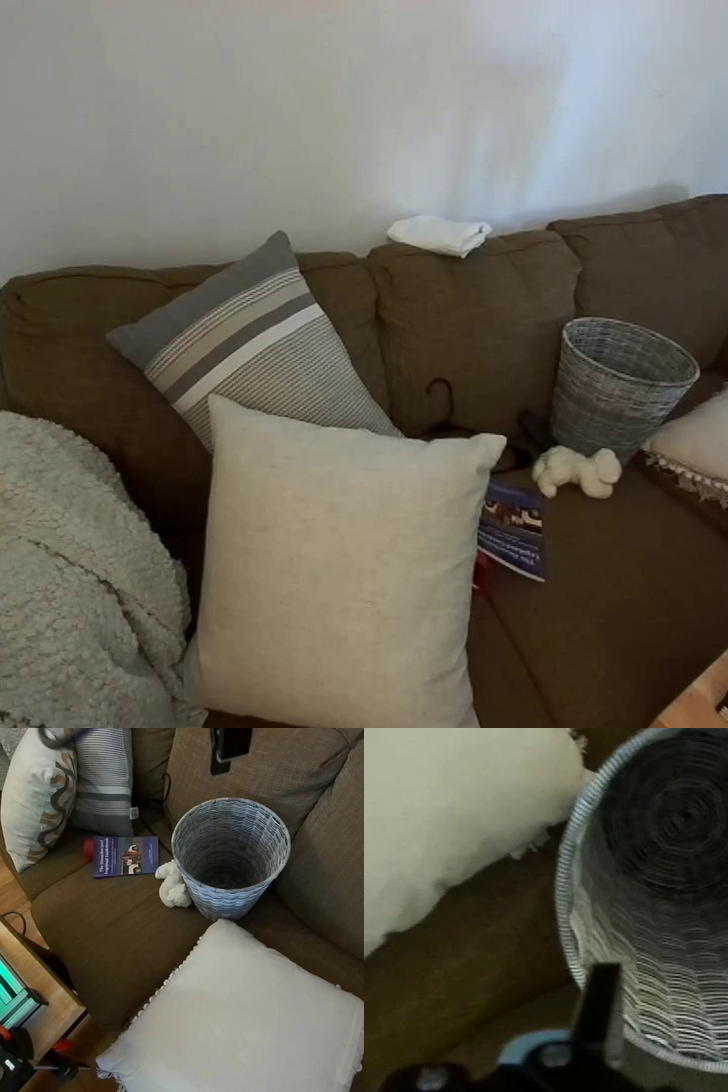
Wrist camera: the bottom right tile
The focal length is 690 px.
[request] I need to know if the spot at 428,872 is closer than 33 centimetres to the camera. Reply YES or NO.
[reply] NO
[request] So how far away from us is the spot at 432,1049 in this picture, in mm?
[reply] 745 millimetres
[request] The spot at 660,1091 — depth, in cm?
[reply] 9.6 centimetres
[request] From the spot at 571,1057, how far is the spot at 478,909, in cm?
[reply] 60.0 centimetres
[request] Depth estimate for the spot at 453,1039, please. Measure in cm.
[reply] 74.6 centimetres
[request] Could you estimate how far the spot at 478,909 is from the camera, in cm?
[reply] 71.2 centimetres
